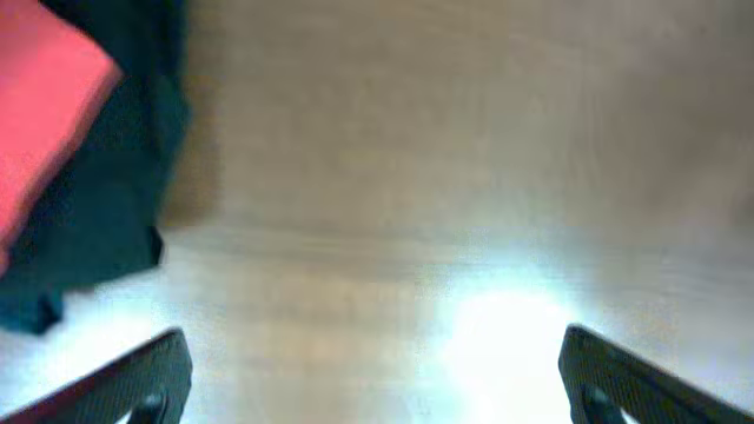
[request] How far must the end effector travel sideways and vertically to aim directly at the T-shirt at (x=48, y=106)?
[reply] Left: 17.7cm, up: 3.4cm
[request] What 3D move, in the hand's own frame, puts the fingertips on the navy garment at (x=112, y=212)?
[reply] Left: 16.4cm, down: 3.0cm, forward: 13.8cm
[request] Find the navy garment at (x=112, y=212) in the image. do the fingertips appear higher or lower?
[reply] Lower
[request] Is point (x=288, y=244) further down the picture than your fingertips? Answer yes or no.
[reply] No
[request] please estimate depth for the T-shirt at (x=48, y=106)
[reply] 20.3cm
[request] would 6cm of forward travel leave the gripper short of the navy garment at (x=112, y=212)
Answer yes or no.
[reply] Yes
